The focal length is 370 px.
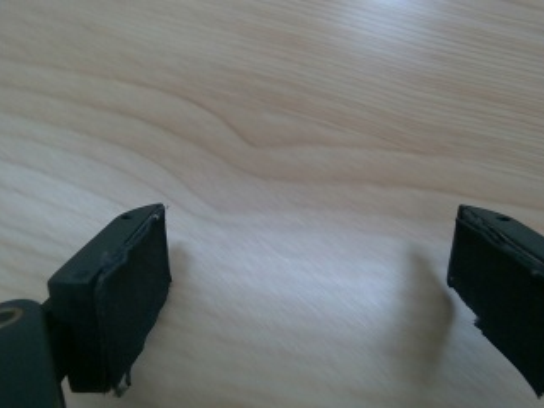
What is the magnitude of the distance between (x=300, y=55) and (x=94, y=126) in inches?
3.10

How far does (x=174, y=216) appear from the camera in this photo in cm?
11.1

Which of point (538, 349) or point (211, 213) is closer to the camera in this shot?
point (538, 349)

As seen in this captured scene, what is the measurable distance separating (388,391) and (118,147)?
0.352 feet

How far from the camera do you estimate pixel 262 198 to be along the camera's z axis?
0.115m

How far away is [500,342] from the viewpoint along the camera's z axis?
0.074 m

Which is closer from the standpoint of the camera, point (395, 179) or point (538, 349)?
point (538, 349)

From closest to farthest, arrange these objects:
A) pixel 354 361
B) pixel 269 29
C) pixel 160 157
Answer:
pixel 354 361 < pixel 160 157 < pixel 269 29

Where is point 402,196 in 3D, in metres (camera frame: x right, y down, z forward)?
(0.042, -0.002, 0.118)

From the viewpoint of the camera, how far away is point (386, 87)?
0.449ft

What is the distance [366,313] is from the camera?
102mm

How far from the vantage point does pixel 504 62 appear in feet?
0.481

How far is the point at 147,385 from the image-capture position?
0.301 ft

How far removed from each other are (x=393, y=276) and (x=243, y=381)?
0.166 ft

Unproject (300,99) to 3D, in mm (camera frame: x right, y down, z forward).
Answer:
(10, -38, 132)

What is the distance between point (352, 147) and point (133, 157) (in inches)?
2.84

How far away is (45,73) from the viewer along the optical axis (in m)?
0.131

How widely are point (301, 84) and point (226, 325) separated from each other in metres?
0.088

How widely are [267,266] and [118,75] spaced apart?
0.088m

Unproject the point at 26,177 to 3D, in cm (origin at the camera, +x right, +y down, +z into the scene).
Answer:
(-7.6, -0.8, 11.4)

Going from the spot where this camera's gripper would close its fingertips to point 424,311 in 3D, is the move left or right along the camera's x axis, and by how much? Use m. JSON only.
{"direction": "right", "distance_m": 0.033}

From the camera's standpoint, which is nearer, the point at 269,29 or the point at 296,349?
the point at 296,349

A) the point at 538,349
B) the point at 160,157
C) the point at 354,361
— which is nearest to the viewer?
the point at 538,349

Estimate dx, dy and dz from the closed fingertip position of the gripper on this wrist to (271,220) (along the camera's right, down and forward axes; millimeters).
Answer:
(-10, -4, 0)

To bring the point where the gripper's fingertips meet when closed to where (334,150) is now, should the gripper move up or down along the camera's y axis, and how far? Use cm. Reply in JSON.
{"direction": "up", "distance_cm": 2.7}

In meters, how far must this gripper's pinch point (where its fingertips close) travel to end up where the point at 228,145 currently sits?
0.039

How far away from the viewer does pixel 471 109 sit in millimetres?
135
